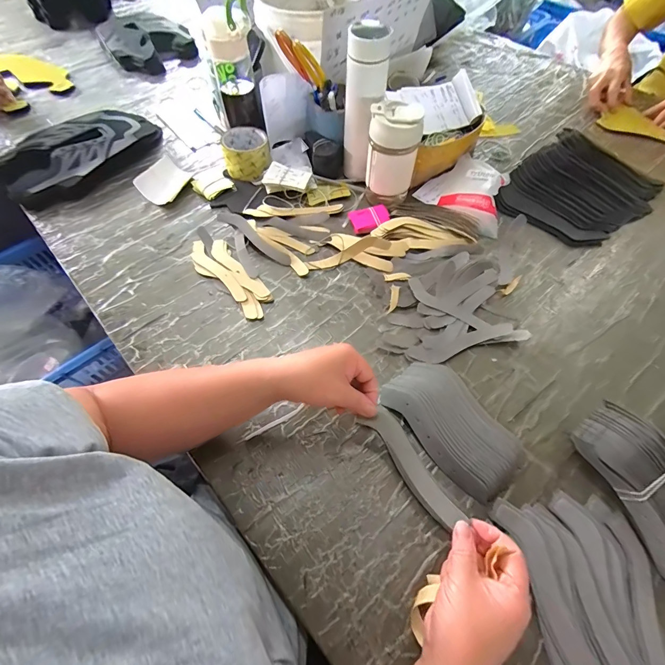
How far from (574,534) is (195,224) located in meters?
0.696

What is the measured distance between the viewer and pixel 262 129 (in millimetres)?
639

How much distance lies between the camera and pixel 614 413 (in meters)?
0.411

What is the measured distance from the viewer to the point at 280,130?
663mm

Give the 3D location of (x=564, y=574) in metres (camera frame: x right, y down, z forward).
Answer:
(0.235, 0.245, 0.340)

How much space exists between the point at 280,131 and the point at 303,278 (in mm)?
337

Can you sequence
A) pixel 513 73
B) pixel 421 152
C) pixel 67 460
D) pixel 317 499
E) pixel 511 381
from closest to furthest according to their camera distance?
pixel 67 460
pixel 317 499
pixel 511 381
pixel 421 152
pixel 513 73

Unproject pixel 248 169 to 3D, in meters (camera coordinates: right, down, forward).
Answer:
(-0.159, -0.308, 0.634)

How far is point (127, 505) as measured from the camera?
0.243 metres

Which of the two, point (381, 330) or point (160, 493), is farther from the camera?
point (381, 330)

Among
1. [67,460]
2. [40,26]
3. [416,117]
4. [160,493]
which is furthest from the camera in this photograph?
[40,26]

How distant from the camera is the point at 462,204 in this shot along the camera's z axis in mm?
592

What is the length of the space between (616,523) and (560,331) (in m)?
0.252

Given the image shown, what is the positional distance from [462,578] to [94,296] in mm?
606

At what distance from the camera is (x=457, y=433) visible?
40.1cm

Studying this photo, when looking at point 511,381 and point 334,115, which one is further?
point 334,115

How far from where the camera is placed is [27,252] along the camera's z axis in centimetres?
84.4

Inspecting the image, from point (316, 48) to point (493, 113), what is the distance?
1.404ft

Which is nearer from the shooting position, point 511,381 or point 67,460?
point 67,460

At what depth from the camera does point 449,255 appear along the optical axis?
1.814 ft

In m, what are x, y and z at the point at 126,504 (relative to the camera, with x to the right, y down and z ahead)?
(-0.149, 0.125, 0.243)

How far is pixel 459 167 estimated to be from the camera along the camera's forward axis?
0.634m

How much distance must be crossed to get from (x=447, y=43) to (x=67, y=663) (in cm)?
128.2
